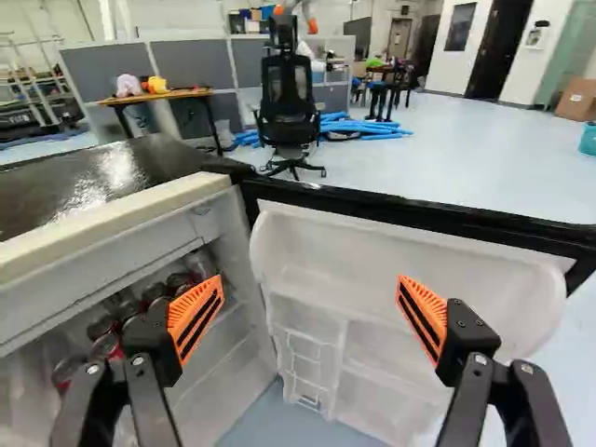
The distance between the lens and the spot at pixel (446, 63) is 5800 millimeters.
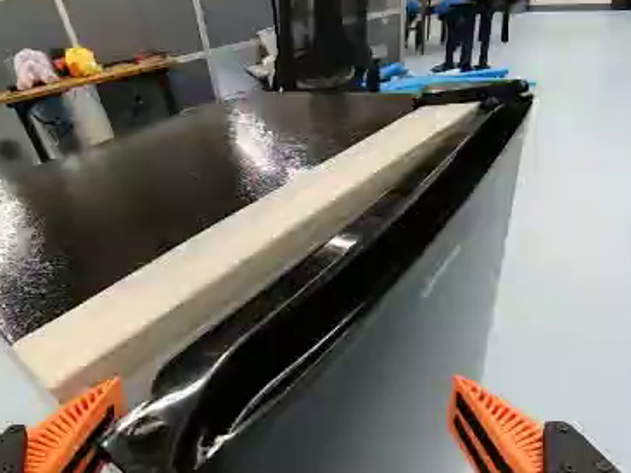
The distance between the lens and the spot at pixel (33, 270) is 232 millimeters.
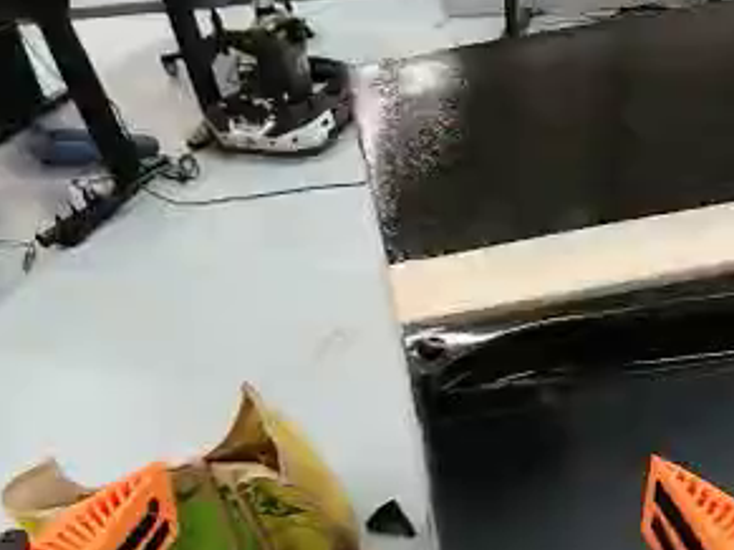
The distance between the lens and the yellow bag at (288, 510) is 901 millimeters.
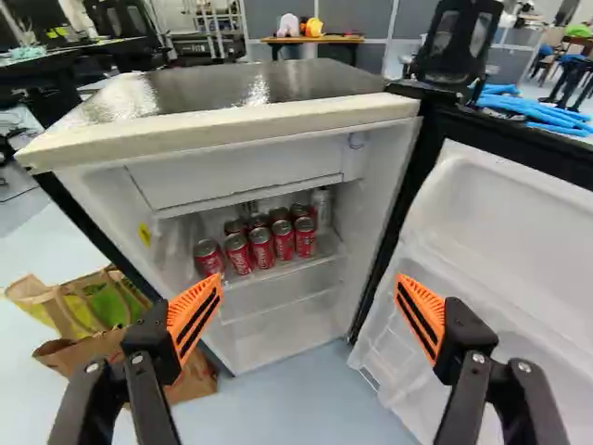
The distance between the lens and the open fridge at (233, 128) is 225 millimeters.
